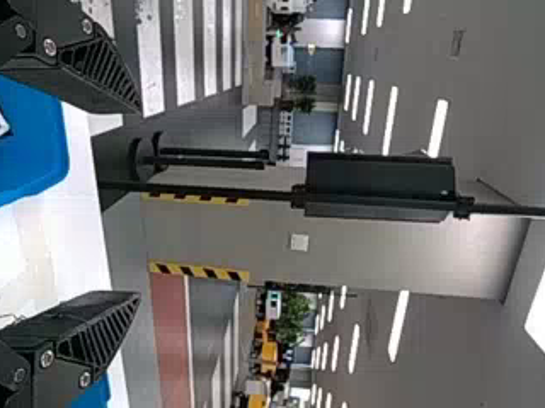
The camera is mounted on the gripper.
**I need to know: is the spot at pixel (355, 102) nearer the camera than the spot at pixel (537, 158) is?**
no

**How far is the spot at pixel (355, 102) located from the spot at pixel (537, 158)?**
7.16 m

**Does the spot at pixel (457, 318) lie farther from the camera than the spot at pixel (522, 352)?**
yes

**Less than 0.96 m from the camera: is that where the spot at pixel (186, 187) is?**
no

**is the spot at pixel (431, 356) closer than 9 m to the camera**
yes

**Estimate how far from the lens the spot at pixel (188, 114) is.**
3.64 m

